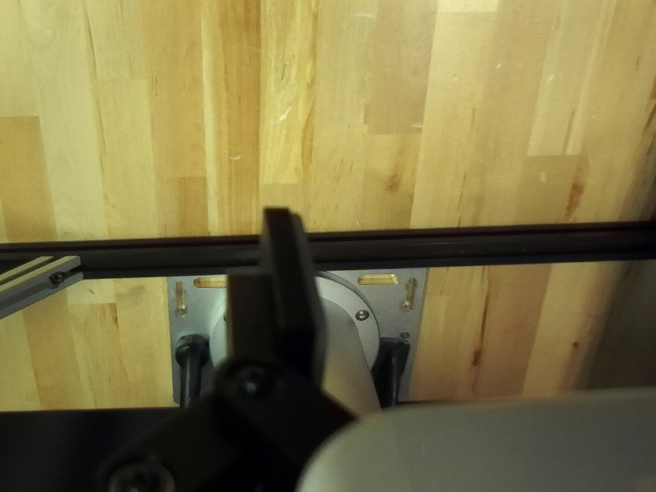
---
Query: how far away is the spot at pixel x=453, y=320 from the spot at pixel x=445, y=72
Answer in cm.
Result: 19.2 cm
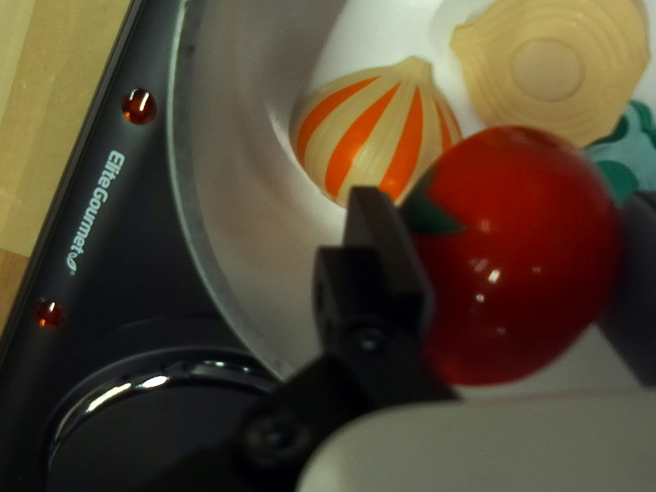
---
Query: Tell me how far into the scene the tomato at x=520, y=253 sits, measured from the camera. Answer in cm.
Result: 14.7 cm
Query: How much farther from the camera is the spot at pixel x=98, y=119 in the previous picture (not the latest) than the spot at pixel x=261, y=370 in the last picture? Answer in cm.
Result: 15.0 cm
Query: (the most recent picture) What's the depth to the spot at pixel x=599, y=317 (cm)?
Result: 16.6 cm
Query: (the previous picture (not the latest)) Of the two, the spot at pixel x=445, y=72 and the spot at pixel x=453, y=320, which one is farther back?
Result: The spot at pixel x=453, y=320
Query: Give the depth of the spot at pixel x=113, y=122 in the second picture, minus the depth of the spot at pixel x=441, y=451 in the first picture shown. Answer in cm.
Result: 17.4 cm
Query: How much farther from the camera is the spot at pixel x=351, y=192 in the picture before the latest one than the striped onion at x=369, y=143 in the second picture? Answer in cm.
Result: 29.0 cm
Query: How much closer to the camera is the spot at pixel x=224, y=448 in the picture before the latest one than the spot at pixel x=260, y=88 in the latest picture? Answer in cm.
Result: 11.9 cm
